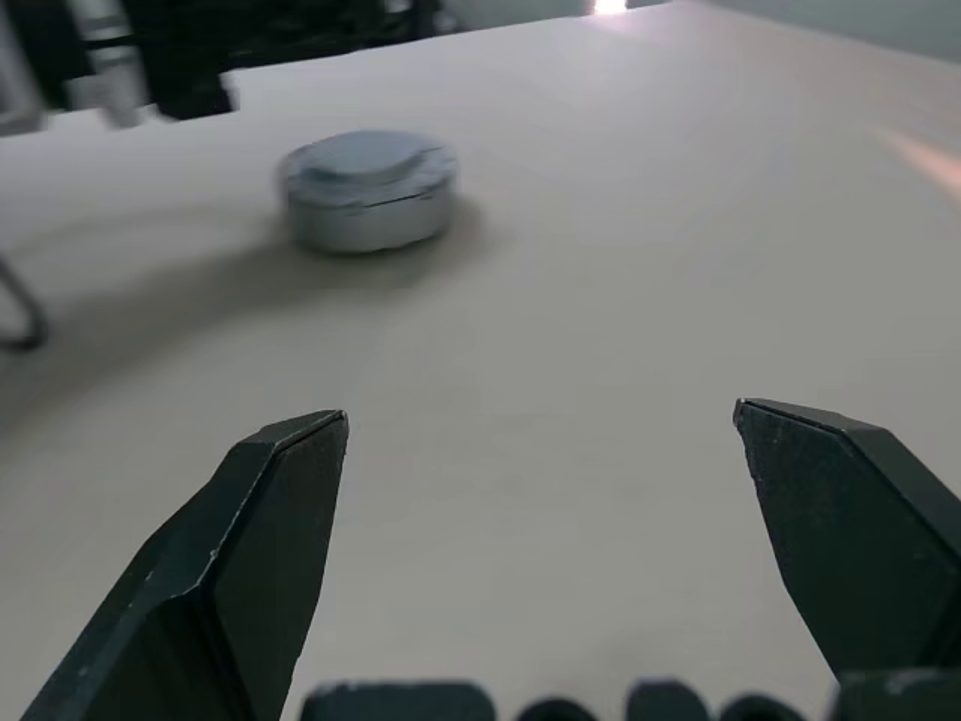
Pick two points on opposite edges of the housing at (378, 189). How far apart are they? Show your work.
Real size: about 9.8 cm
Opposite edges: (283, 202), (455, 180)
Apparent size = sqrt((455 - 283)^2 + (202 - 180)^2) = 173 px
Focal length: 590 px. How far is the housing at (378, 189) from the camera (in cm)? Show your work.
Distance = focal length * real size / apparent size = 590 * 9.8 / 173 = 33.4 cm
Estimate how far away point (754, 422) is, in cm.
9.9
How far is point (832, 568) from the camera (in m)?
0.077
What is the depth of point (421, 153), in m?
0.342
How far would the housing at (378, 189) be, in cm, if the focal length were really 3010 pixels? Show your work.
Distance = focal length * real size / apparent size = 3010 * 9.8 / 173 = 170.5 cm
